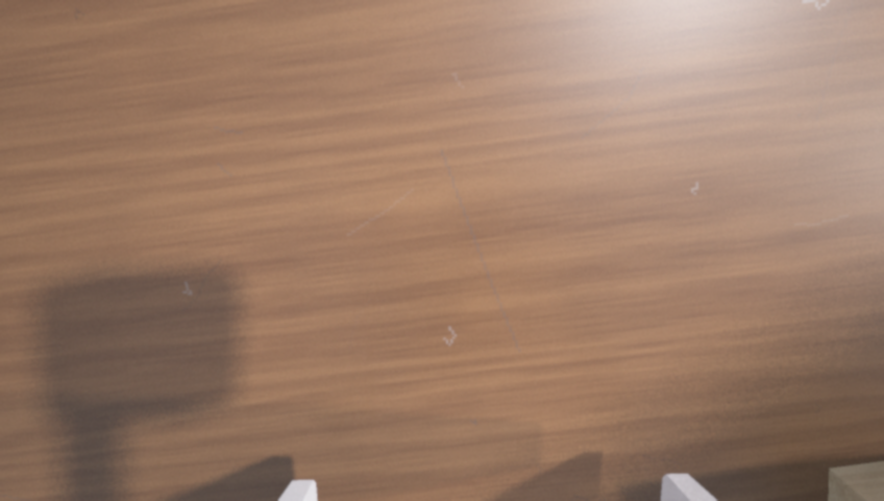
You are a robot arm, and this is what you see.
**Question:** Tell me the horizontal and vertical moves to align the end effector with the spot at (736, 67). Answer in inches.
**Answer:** right: 2.3; up: 4.0

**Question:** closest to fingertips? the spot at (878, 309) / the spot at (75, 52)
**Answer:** spot at (878, 309)

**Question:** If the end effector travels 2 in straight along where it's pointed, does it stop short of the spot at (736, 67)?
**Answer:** no

